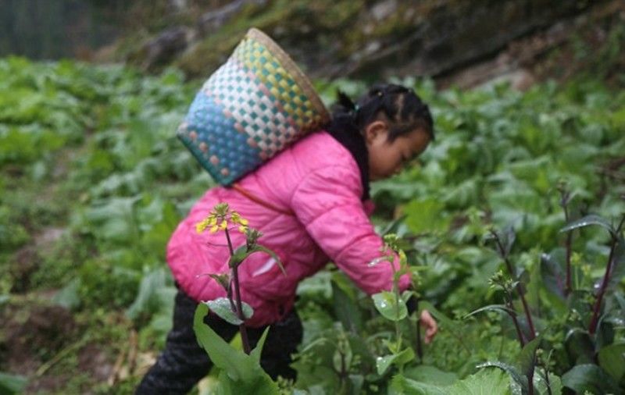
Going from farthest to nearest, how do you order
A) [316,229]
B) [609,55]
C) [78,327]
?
[609,55] > [78,327] > [316,229]

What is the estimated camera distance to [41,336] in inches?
142

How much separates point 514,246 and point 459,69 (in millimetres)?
5165

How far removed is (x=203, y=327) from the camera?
1.54m

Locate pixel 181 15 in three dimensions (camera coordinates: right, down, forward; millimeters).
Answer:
(-3108, -4333, 17391)

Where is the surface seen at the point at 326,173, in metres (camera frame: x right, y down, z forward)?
(0.05, -0.08, 2.41)

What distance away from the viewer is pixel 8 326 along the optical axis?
12.1ft

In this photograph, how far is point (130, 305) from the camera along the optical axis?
386cm

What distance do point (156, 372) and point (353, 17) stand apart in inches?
280

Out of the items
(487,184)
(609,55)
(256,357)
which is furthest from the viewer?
(609,55)

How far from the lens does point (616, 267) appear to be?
6.87 feet

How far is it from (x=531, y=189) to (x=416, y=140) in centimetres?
169

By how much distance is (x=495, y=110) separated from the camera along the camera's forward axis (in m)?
5.92

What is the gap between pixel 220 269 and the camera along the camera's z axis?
246 centimetres

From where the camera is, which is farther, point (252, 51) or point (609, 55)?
point (609, 55)

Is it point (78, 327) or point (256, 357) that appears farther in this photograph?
point (78, 327)

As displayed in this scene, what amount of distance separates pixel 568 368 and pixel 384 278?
0.63 meters

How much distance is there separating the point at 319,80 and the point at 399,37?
1.08m

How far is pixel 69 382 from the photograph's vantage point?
333 centimetres

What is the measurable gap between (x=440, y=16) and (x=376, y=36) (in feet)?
2.66

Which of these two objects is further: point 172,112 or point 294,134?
point 172,112

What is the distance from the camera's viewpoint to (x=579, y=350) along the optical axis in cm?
215

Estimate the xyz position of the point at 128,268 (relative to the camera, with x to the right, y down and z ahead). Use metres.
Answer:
(-1.00, 0.39, 3.98)
